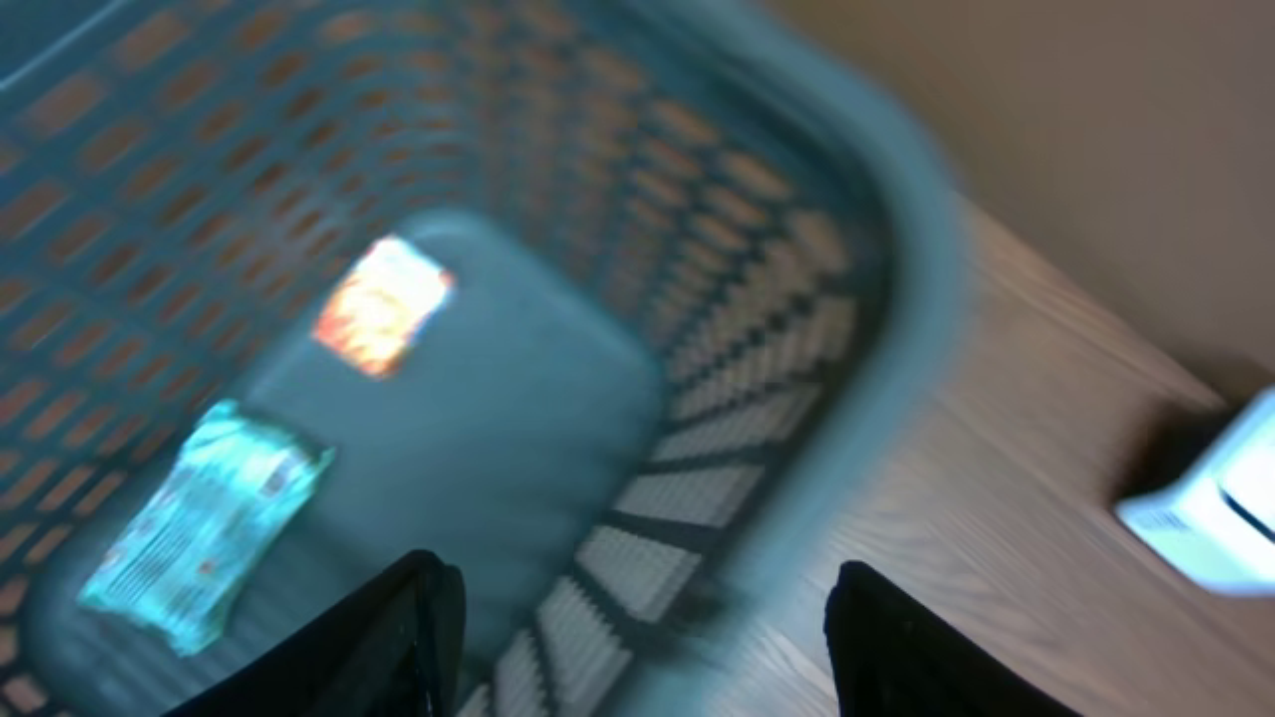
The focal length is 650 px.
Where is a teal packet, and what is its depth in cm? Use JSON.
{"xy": [192, 544], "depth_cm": 35.3}
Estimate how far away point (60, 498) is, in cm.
33.3
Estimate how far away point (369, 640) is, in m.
0.069
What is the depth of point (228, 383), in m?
0.387
